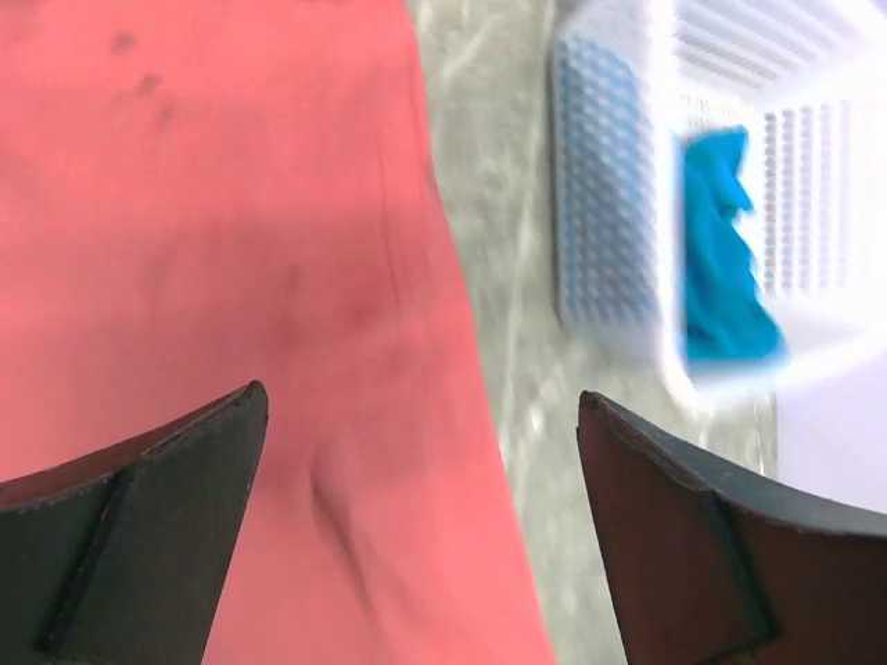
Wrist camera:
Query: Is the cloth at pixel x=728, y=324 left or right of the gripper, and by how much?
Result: 0.175 metres to the right
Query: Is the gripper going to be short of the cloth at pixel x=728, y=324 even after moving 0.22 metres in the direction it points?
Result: no
